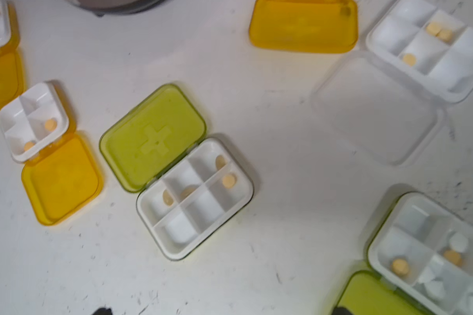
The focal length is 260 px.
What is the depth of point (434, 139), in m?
0.23
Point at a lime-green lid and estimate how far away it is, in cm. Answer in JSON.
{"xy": [153, 138], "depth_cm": 26.7}
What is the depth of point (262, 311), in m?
0.22
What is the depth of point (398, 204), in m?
0.21
